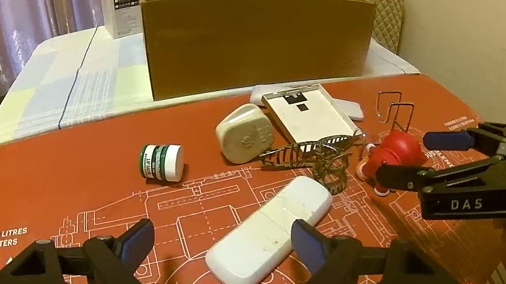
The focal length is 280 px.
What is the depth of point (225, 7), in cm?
27.8
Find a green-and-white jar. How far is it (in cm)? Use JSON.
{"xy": [161, 163], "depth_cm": 22.3}
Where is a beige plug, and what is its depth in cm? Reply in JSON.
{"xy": [245, 139], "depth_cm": 24.4}
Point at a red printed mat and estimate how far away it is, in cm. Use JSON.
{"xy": [45, 180], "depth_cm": 23.8}
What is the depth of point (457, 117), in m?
0.337
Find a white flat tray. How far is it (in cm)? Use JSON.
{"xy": [309, 117], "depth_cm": 30.0}
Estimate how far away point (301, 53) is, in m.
0.349
